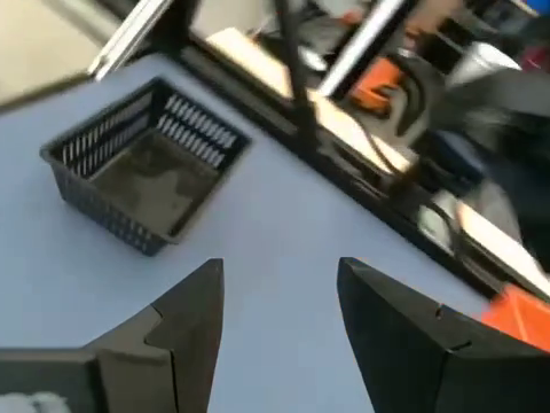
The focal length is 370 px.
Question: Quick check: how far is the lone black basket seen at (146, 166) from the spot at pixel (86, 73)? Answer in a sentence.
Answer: The direct distance between the lone black basket seen at (146, 166) and the spot at pixel (86, 73) works out to 14.3cm.

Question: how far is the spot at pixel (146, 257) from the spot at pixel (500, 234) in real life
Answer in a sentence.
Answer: The spot at pixel (500, 234) and the spot at pixel (146, 257) are 50.4cm apart.

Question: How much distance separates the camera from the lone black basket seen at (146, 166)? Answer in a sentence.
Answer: The lone black basket seen at (146, 166) sits 33.6cm from the camera.

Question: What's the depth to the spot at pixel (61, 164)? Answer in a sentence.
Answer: The z-distance from the camera to the spot at pixel (61, 164) is 23.9cm.

